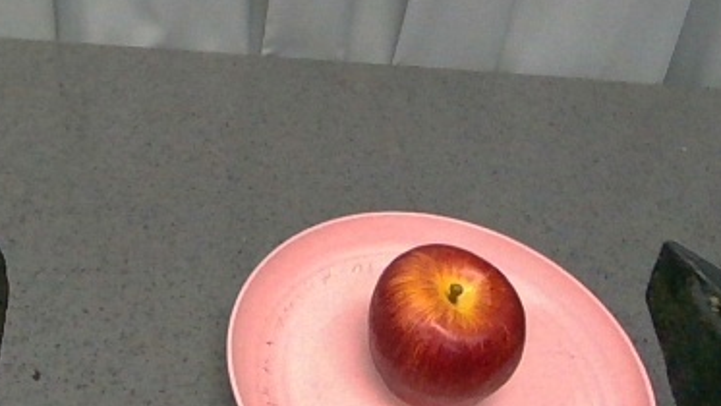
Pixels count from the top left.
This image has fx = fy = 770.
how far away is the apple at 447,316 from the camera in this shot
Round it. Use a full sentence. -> The z-distance from the camera to the apple at 447,316 is 38 centimetres.
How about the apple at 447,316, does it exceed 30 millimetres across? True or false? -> True
